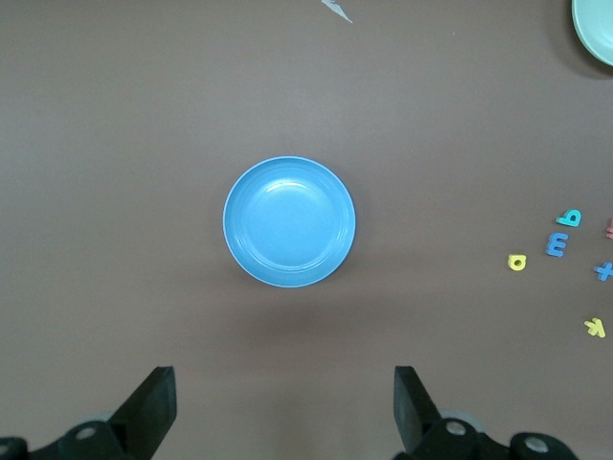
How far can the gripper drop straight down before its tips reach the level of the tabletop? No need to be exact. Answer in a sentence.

The tool tip's height over the tabletop is 42 cm.

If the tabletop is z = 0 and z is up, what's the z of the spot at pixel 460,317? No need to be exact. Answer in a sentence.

Measured up from the tabletop, the spot at pixel 460,317 is at 0 cm.

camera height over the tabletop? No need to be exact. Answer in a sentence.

The camera is 57 cm above the tabletop.

